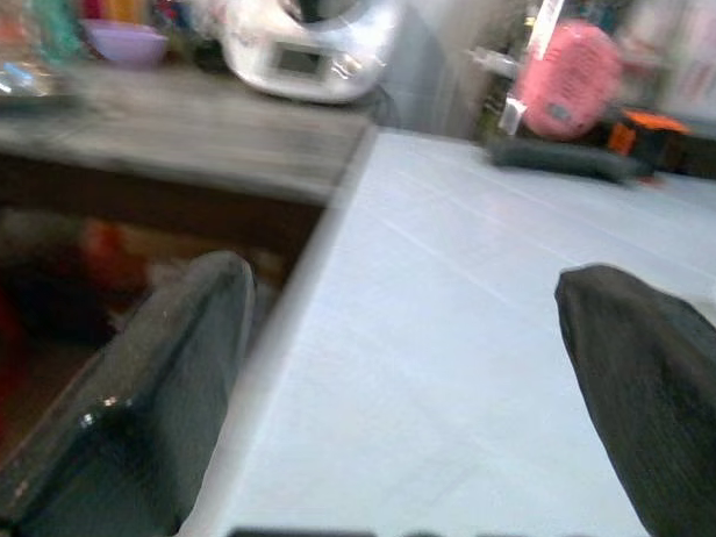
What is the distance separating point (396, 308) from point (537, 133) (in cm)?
49.9

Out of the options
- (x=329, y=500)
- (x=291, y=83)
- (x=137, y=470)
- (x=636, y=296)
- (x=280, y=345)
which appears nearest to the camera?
(x=137, y=470)

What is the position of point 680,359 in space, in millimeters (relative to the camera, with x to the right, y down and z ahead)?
(46, 13, 67)

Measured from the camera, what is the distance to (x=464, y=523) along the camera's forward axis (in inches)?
6.45

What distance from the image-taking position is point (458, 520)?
0.17 m

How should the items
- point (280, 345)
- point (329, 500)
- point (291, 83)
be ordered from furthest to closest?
point (291, 83)
point (280, 345)
point (329, 500)

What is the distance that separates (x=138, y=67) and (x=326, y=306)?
34.08 inches

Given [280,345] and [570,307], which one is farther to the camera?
[280,345]

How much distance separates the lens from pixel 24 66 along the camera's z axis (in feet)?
2.04

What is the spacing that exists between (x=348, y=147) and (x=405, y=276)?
330 millimetres

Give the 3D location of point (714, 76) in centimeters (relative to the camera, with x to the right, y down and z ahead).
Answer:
(51.1, -27.6, 66.7)

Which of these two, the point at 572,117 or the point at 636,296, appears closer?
the point at 636,296

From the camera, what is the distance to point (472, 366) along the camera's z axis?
243 millimetres

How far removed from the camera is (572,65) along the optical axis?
0.63 metres

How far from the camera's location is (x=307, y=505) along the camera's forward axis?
0.16 meters

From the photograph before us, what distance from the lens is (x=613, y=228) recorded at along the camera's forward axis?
0.47m

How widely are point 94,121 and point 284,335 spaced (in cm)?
46.2

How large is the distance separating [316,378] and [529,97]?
0.57 m

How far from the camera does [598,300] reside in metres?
0.09

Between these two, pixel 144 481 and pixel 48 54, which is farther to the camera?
pixel 48 54

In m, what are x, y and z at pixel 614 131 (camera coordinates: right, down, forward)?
(0.373, -0.199, 0.676)

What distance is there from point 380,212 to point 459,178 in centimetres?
17.8

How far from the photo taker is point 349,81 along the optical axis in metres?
0.79
